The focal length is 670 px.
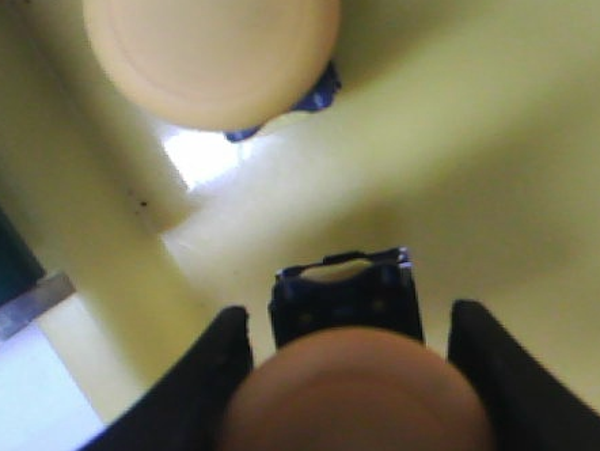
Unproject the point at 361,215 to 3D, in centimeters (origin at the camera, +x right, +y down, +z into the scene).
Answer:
(1.7, -0.3, 18.6)

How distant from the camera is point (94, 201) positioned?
17.3 cm

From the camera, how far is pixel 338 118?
0.597 feet

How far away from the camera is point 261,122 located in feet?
0.36

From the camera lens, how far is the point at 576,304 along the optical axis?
0.18 m

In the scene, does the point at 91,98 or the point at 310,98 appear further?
the point at 91,98

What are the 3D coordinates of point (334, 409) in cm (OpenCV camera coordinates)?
(0.4, 2.3, 8.6)

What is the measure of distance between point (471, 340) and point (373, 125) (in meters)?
0.09

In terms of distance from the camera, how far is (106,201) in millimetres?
178

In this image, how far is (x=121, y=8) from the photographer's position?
0.347 feet

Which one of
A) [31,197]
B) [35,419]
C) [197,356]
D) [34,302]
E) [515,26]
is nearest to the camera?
[197,356]

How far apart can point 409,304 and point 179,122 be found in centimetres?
4.8

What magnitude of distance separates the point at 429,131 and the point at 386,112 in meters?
0.01

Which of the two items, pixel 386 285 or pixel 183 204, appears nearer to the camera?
pixel 386 285

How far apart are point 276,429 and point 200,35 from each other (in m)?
0.06

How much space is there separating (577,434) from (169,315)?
0.13 m

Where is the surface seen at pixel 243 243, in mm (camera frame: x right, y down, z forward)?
(-16, 5, 189)

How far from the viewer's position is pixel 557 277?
184mm

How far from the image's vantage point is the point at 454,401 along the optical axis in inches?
3.44

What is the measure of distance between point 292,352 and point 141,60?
0.169 feet

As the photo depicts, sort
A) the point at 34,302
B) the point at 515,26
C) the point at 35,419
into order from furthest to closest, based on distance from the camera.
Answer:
the point at 35,419 → the point at 515,26 → the point at 34,302

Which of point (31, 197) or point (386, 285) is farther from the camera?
point (31, 197)

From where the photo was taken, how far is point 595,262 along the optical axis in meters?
0.18
